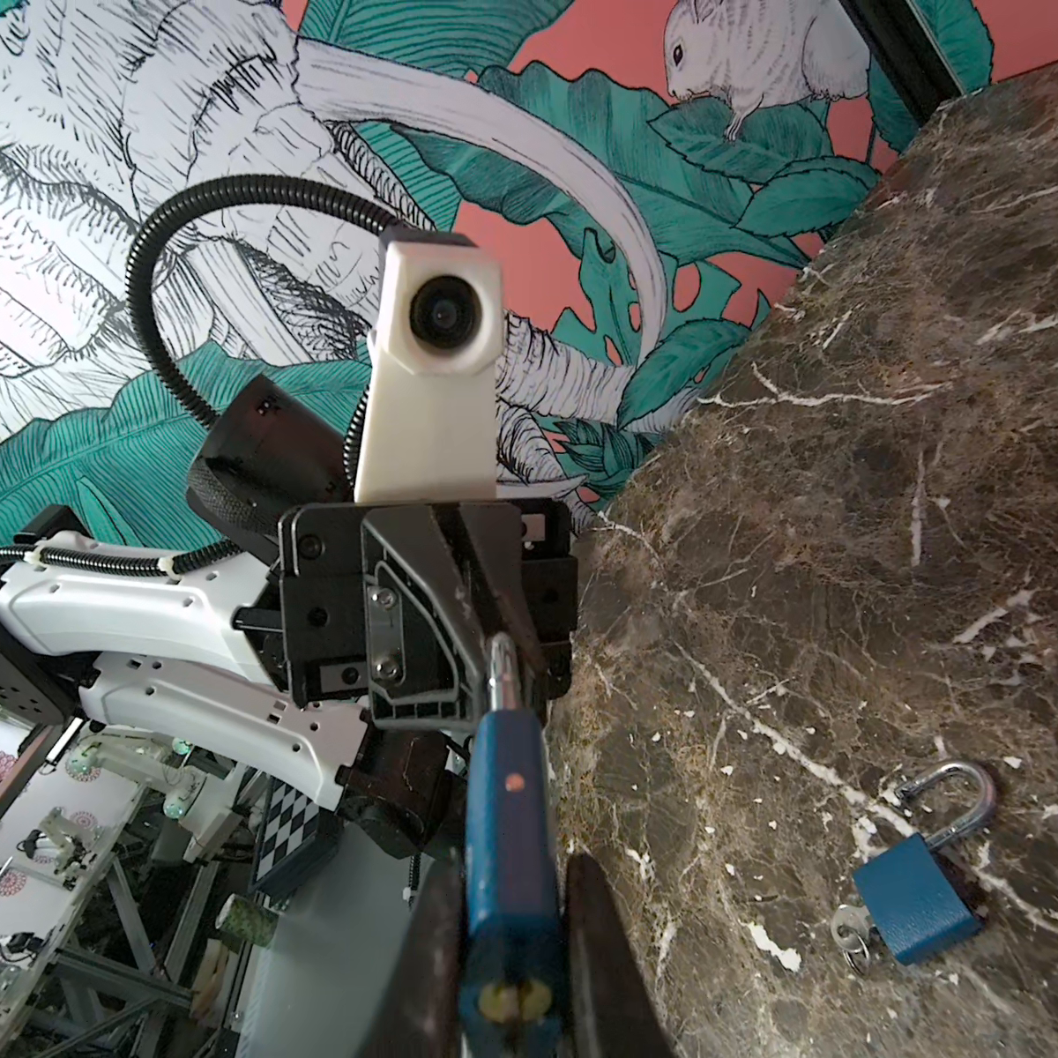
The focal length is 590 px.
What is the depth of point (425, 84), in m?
0.574
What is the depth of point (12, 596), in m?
0.349
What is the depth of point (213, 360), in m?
0.639
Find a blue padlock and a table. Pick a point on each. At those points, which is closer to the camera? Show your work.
Blue padlock: pixel (506, 852), depth ≈ 7.9 cm
Table: pixel (1039, 459), depth ≈ 31.8 cm
Comparison: 7.9 < 31.8
Closer: blue padlock
